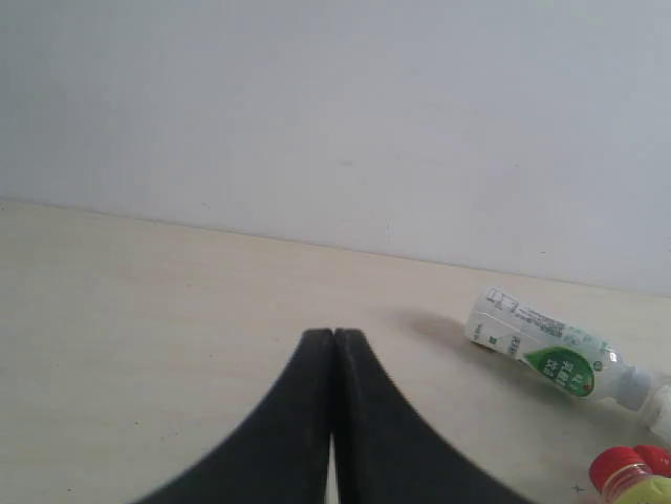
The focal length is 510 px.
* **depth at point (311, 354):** 10.0 centimeters.
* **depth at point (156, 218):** 67.3 centimeters.
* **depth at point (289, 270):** 63.3 centimeters.
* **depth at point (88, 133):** 61.6 centimeters.
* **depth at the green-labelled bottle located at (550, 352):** 51.6 centimeters.
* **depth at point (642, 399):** 50.6 centimeters.
